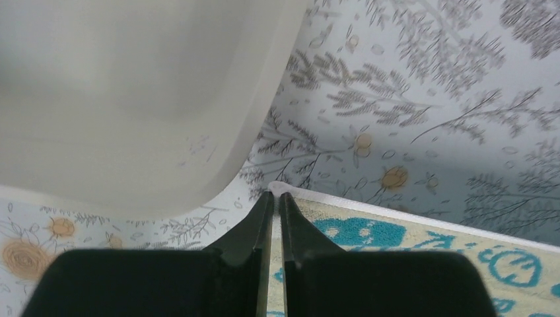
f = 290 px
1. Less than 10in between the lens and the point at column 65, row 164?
Yes
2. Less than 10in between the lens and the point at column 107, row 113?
Yes
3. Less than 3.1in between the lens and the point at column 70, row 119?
No
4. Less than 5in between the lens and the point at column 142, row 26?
No
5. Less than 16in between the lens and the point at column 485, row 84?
Yes
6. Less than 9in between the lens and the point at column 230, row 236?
Yes
